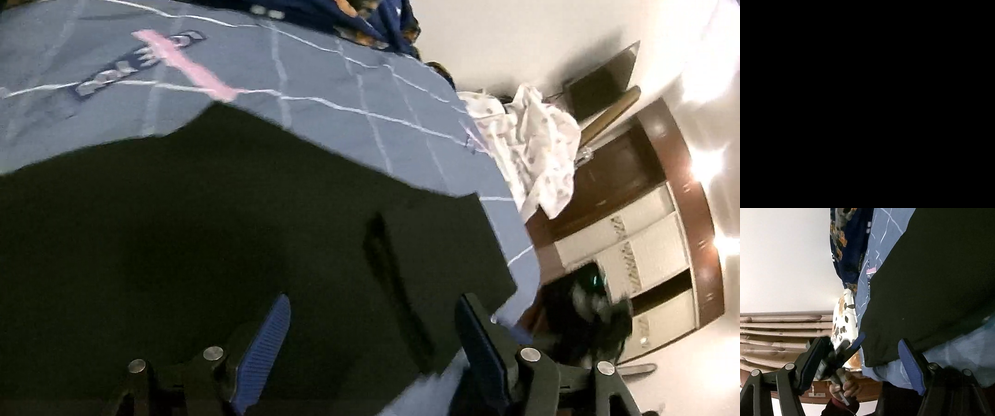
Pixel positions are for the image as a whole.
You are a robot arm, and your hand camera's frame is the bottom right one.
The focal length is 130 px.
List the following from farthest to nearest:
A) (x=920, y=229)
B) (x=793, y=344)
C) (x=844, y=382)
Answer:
(x=793, y=344)
(x=844, y=382)
(x=920, y=229)

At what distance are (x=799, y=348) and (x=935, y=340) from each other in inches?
51.21

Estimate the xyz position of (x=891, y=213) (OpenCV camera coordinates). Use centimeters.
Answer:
(5.9, -22.1, 22.7)

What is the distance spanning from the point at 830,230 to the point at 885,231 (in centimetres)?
42.4

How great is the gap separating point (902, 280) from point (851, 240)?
361 millimetres

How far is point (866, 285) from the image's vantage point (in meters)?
0.543

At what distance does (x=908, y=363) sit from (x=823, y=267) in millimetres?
862

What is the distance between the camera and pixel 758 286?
81.6cm

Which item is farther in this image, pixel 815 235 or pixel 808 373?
pixel 815 235

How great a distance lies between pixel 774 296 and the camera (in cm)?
98.2

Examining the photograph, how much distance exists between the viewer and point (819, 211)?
1.492 feet

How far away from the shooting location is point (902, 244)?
0.616 feet

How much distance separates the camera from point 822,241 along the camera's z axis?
62.9 cm

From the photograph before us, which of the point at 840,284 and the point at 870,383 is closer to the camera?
the point at 840,284

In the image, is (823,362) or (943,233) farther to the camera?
(823,362)

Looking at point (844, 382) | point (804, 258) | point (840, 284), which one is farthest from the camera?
point (840, 284)

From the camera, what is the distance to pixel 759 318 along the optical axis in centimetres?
113.2

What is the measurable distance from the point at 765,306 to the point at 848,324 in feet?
3.333

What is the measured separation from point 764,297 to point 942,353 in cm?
138.5

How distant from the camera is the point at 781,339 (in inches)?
44.72

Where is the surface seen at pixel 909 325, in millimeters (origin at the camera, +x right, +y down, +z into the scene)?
(63, 20, 187)

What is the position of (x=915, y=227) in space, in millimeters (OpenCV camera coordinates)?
(69, -115, 143)

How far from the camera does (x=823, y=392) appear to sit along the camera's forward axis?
1107 millimetres
